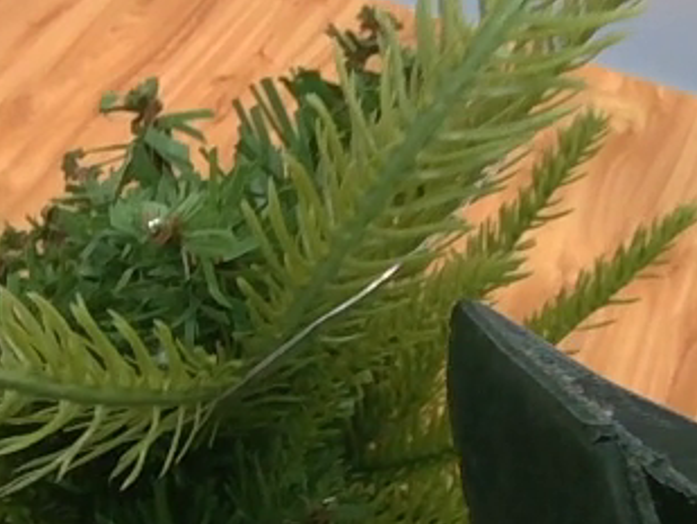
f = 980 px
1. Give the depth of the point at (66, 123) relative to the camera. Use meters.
0.709 m
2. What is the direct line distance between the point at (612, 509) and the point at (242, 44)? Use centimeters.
70.5 cm
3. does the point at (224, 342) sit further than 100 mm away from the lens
Yes
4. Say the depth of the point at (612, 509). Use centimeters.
9.5 cm
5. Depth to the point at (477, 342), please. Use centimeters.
13.7 cm
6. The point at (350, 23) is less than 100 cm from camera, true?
Yes
